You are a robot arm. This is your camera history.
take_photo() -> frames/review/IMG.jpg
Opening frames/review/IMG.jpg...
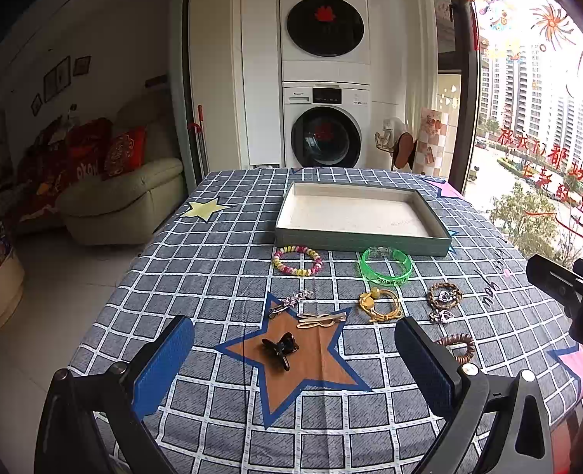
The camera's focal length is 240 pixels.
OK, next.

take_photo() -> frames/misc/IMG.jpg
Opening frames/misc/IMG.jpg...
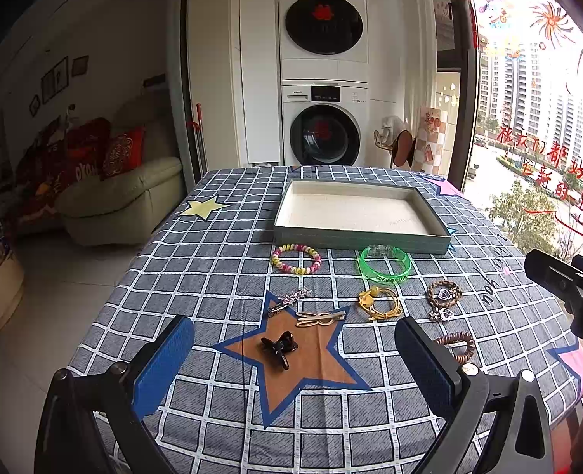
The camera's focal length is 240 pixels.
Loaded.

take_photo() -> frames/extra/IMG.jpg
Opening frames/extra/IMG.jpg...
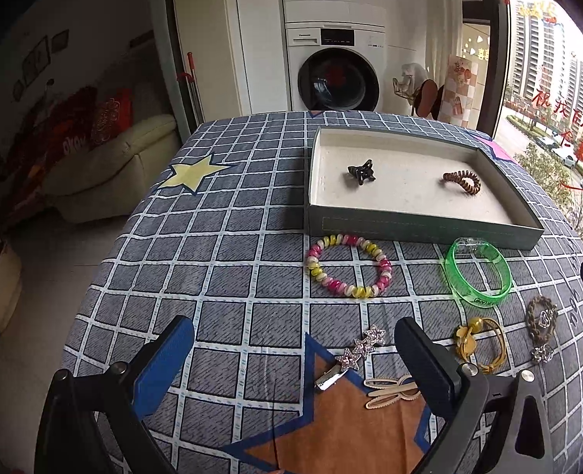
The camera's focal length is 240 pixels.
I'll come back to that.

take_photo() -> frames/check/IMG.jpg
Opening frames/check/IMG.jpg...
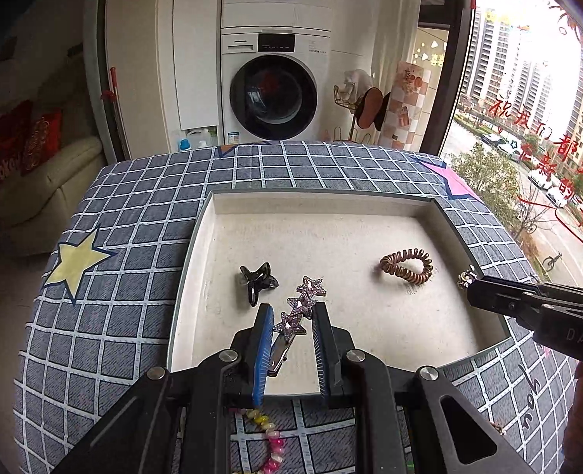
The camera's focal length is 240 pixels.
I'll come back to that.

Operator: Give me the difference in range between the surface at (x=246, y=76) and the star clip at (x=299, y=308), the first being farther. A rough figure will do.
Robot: 924 mm
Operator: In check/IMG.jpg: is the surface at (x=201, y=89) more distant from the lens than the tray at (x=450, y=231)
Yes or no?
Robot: yes
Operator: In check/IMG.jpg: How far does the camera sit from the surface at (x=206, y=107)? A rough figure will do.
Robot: 1186 mm
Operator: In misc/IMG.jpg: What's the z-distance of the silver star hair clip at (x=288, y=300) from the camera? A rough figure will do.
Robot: 279 mm
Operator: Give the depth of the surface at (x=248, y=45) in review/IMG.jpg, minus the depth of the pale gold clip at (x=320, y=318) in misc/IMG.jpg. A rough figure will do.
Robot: 952 mm
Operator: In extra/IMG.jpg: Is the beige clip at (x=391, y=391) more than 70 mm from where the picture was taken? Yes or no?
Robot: yes
